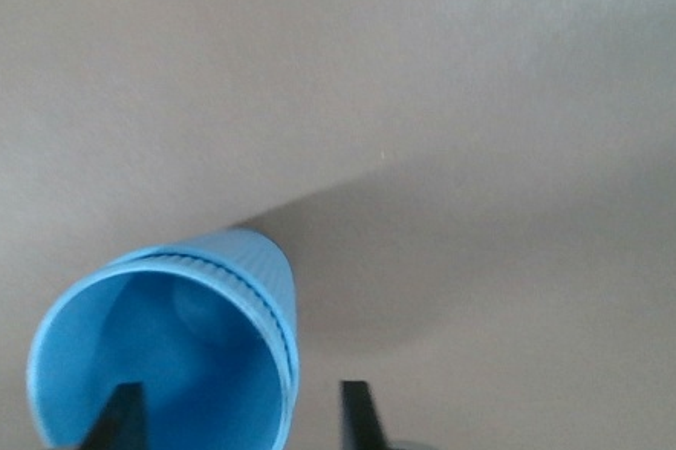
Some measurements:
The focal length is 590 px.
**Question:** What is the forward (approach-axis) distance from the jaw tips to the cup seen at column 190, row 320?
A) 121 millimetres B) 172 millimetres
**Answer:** A

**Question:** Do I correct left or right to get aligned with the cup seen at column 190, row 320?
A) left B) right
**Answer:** A

